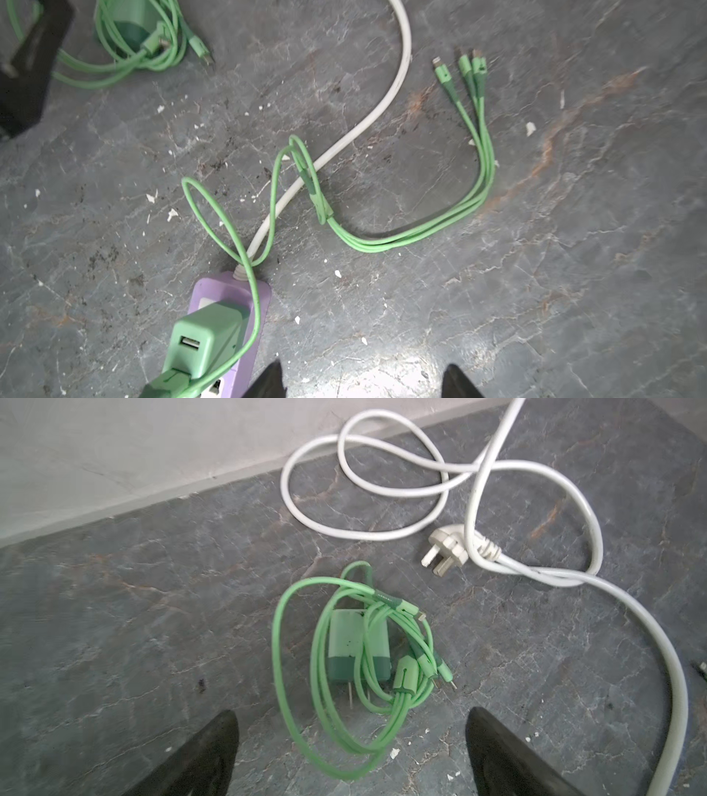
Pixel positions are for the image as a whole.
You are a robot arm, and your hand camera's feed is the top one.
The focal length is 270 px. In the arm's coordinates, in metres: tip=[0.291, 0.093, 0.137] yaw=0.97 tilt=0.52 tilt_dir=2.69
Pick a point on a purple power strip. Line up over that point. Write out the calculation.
Purple power strip: at (214, 396)
Spot straight below the gripper: (375, 294)
Error right in the picture ~ -0.120 m
Error up in the picture ~ -0.066 m
Picture right, in the arm's axes = (cos(yaw), sin(yaw)) = (cos(0.97), sin(0.97)) = (0.565, 0.825)
Picture up, in the arm's axes = (-sin(yaw), cos(yaw)) = (-0.825, 0.565)
Move = error right * picture right + error up * picture up = -0.120 * (0.565, 0.825) + (-0.066) * (-0.825, 0.565) = (-0.013, -0.136) m
New position = tip + move = (0.291, 0.093) + (-0.013, -0.136) = (0.278, -0.043) m
Distance to move = sqrt((-0.013)**2 + (-0.136)**2) = 0.137 m
Already lined up (within 0.02 m)? 0.137 >= 0.02, so no
